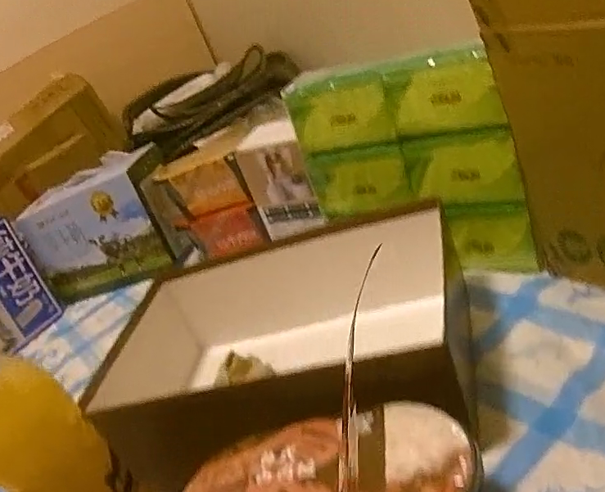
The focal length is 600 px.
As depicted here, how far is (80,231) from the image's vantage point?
1044 millimetres

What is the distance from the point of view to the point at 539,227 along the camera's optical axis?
0.607m

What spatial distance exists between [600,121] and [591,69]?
0.048m

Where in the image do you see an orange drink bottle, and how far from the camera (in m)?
(39,444), 0.370 m

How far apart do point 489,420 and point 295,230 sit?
1.473 feet

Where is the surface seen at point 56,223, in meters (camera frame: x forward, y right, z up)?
(1.047, -0.441, 0.055)

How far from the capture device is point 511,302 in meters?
0.600

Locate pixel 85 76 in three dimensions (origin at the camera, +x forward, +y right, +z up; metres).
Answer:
(1.809, -0.680, 0.556)

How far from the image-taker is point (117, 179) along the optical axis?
0.983 m

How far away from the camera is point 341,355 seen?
2.092ft

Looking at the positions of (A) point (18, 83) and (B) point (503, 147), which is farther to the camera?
(A) point (18, 83)

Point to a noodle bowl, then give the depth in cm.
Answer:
[408,453], 36.9 cm

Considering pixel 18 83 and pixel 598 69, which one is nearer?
pixel 598 69

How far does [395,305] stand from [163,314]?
0.875 feet

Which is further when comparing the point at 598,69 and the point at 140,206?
the point at 140,206

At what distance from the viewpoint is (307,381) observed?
435 mm

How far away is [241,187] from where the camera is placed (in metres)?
0.933

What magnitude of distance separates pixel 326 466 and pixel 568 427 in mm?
199

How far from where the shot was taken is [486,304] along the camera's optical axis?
0.614m
